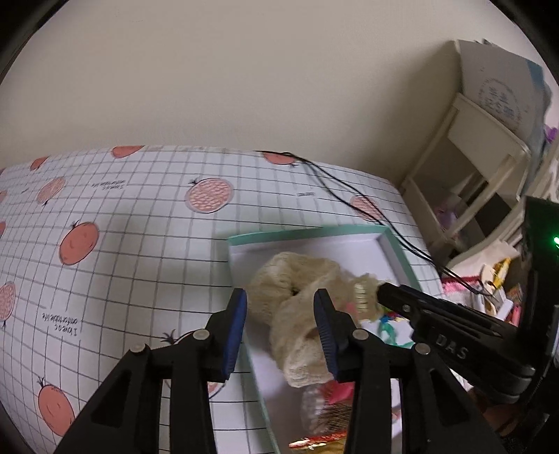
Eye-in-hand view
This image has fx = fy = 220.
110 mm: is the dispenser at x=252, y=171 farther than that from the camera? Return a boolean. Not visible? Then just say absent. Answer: absent
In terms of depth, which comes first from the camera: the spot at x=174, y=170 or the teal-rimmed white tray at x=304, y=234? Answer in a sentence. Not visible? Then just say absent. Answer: Measured from the camera, the closer of the spot at x=174, y=170 and the teal-rimmed white tray at x=304, y=234 is the teal-rimmed white tray at x=304, y=234.
